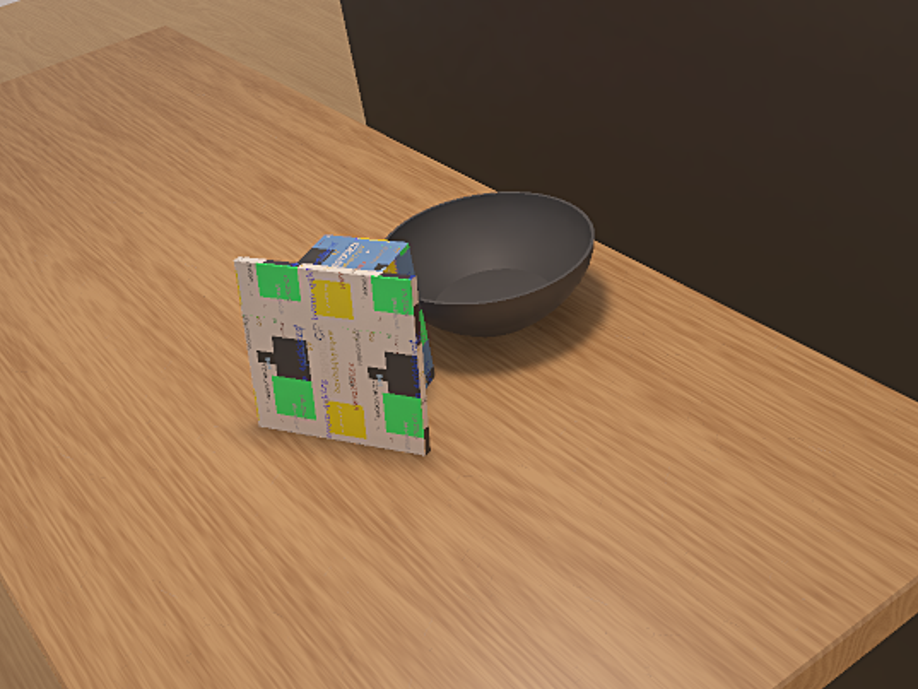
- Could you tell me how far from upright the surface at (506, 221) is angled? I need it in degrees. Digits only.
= 30
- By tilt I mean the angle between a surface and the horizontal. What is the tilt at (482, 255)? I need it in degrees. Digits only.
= 43
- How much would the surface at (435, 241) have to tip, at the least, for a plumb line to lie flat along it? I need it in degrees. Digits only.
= 33
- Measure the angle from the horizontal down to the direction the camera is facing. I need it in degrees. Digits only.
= 34
